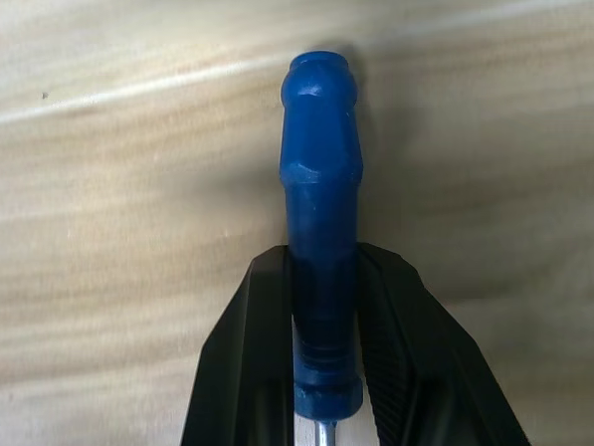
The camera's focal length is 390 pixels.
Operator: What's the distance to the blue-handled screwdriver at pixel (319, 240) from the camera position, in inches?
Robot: About 3.3 inches.
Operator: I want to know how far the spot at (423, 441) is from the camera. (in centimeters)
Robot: The camera is 6.4 centimeters from the spot at (423, 441).
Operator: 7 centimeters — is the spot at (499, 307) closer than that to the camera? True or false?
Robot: false
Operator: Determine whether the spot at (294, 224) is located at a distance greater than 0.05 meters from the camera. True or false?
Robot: true
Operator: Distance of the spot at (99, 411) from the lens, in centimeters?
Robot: That's 11.4 centimeters.
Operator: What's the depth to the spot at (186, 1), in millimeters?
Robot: Its depth is about 108 millimeters.
